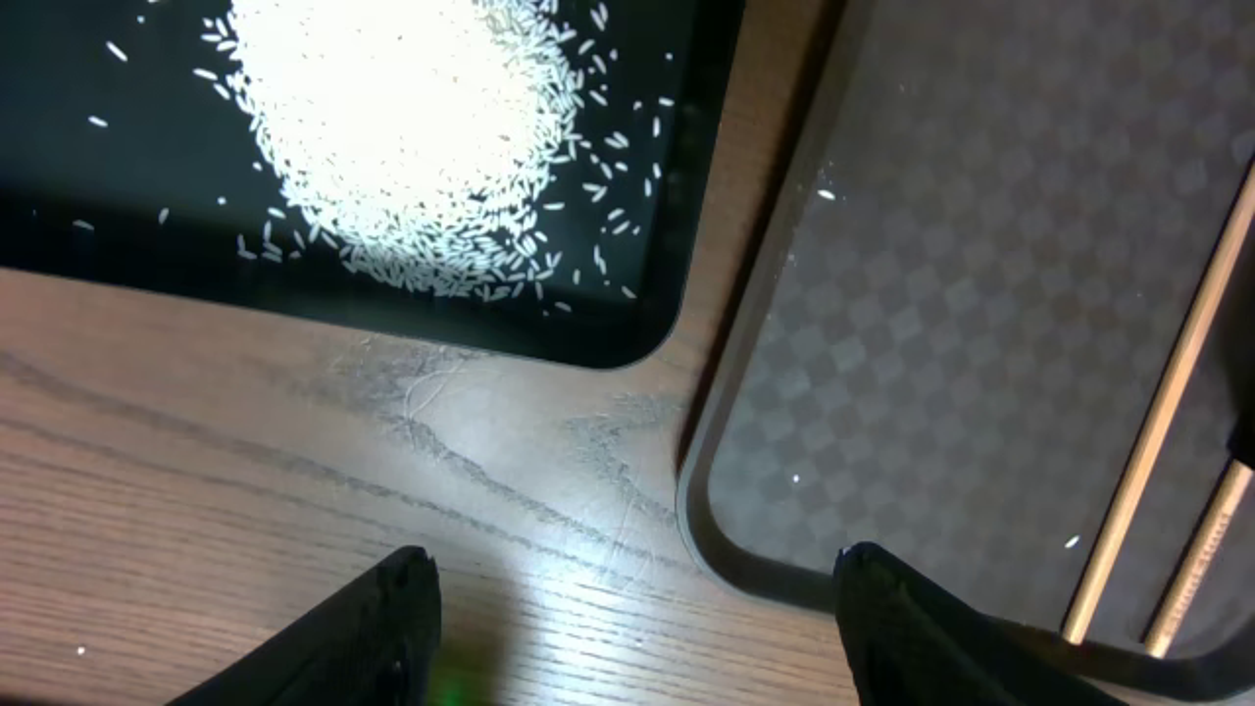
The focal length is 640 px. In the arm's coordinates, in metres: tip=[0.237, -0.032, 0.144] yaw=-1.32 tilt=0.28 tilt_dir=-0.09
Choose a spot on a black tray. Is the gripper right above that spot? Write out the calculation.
Black tray: at (171, 155)
Spot straight below the gripper: (593, 381)
Offset right in the picture ≈ -0.145 m
Offset up in the picture ≈ 0.076 m
Picture right, in the arm's axes = (cos(yaw), sin(yaw)) = (cos(-1.32), sin(-1.32)) = (0.248, -0.969)
Picture up, in the arm's axes = (-sin(yaw), cos(yaw)) = (0.969, 0.248)
Move = offset right × picture right + offset up × picture up = -0.145 × (0.248, -0.969) + 0.076 × (0.969, 0.248) = (0.038, 0.159) m
Target = tip + move = (0.237, -0.032) + (0.038, 0.159) = (0.275, 0.127) m
Distance to move = √(0.038² + 0.159²) = 0.163 m
Lined up (within 0.02 m)? 0.163 ≥ 0.02, so no
